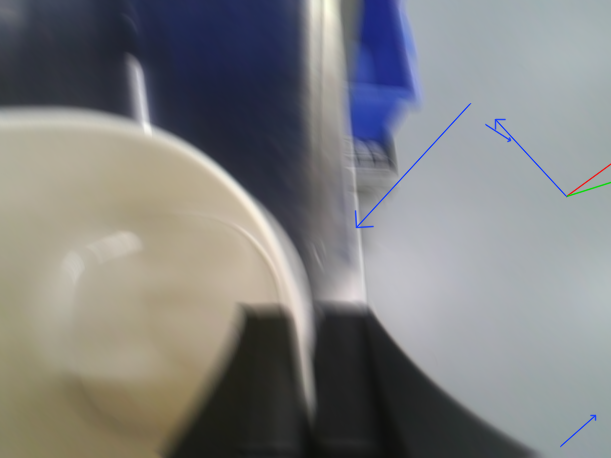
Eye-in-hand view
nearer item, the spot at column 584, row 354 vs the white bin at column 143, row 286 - the white bin at column 143, row 286
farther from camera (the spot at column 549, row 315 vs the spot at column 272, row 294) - the spot at column 549, row 315
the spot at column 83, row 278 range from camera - 18.7cm
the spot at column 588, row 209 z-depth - 121.9cm
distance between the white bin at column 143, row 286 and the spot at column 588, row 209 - 129.6cm
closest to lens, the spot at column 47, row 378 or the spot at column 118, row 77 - the spot at column 47, row 378
